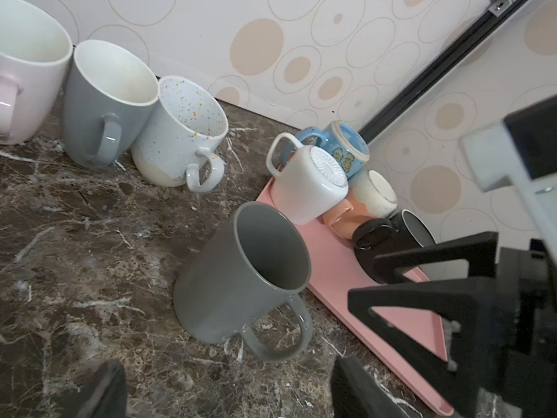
How far is the grey mug near 242,274 located from the point at 179,175? (Unit: centimeters) Answer: 16.2
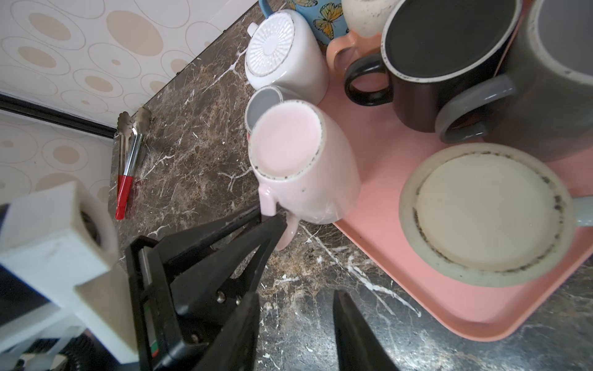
How far is the point at 132,19 located from the marble table near 198,154? (Unit: centimeters) Answer: 31.5
